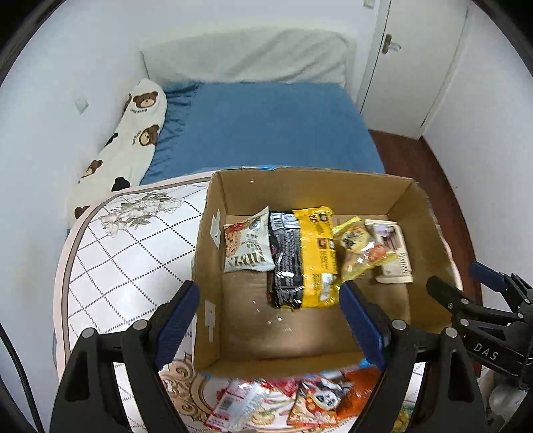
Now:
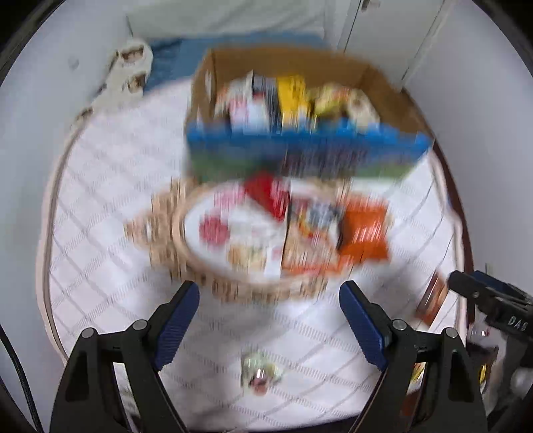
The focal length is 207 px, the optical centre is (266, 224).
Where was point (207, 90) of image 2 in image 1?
[217, 241]
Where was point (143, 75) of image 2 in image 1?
[156, 128]
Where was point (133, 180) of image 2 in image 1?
hidden
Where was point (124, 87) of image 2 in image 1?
[135, 140]
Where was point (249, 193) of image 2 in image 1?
hidden
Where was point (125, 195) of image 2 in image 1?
hidden
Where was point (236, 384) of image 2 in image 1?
out of view
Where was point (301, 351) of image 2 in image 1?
out of view
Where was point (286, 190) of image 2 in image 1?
hidden
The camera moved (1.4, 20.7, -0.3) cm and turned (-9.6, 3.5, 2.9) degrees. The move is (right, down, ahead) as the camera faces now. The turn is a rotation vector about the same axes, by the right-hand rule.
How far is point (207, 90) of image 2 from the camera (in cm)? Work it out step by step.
Match in image 1: (217, 241)
Lens distortion: too large to triangulate
Depth by eye: about 28.3 cm
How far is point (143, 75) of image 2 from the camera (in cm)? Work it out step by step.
Match in image 1: (156, 128)
Lens distortion: too large to triangulate
Depth by eye: about 78.4 cm
